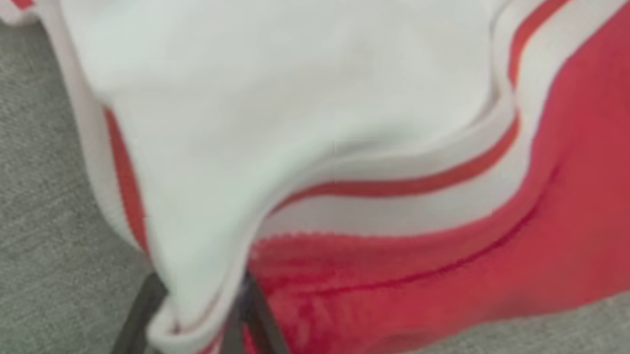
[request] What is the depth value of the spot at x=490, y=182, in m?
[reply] That's 0.131m.
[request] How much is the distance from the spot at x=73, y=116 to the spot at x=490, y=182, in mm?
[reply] Roughly 86mm in a straight line.
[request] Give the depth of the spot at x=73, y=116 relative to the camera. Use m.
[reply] I'd estimate 0.119m.
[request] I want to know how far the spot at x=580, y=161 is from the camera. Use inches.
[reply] The depth is 5.7in.
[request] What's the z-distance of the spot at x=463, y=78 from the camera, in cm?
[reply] 13.4cm or so.
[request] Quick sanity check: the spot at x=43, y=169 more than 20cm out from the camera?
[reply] No
